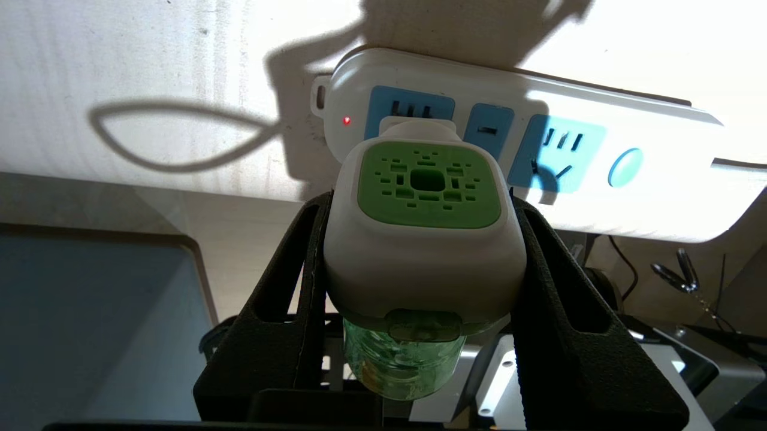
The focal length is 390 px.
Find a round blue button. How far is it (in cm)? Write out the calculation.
Location: (627, 165)
Endpoints: (613, 186), (638, 148)
Size in the image = sqrt((638 - 613)^2 + (186 - 148)^2) = 45 px
Physical size ≈ 1.9 cm
Depth = focal length * physical size / size in the image = 390 * 1.9 / 45 = 16.5 cm
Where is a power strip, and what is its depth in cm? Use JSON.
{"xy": [603, 153], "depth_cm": 17.1}
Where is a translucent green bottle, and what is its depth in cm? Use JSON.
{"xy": [403, 369], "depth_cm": 11.1}
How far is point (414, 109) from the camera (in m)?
0.162
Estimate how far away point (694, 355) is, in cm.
39.9
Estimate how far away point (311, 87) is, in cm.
18.4
